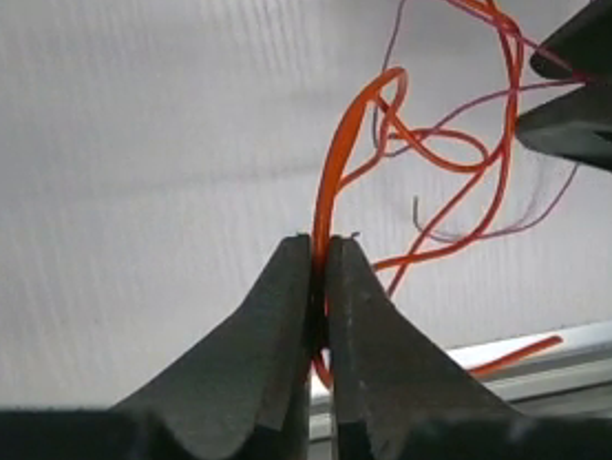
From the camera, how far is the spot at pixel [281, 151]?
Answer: 0.296 meters
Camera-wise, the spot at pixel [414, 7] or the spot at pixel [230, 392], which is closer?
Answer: The spot at pixel [230, 392]
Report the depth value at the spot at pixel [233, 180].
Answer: 0.296 meters
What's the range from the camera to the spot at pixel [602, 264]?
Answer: 0.329 meters
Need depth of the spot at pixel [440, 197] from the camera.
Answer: 0.310 meters
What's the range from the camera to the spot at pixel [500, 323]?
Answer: 0.329 meters
